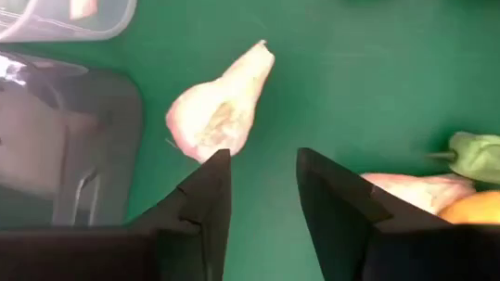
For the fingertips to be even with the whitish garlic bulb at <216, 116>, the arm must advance 4.1 centimeters.
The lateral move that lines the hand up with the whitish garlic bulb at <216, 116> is 1.7 centimeters left.
